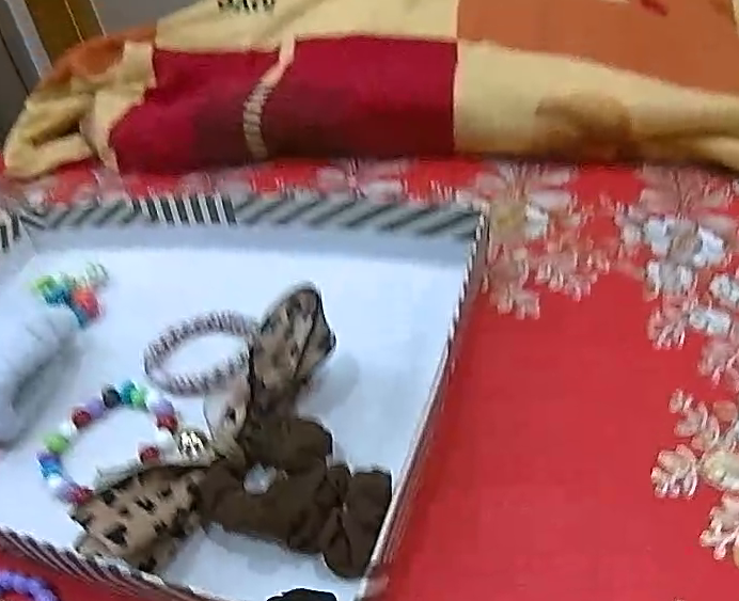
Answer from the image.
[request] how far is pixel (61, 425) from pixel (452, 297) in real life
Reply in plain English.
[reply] Somewhere around 20.8 centimetres.
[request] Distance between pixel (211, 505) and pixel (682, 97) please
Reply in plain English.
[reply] My estimate is 39.9 centimetres.
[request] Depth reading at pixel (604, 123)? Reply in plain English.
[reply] Maybe 40.8 centimetres.
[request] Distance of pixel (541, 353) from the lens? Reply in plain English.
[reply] 30.0 centimetres from the camera.
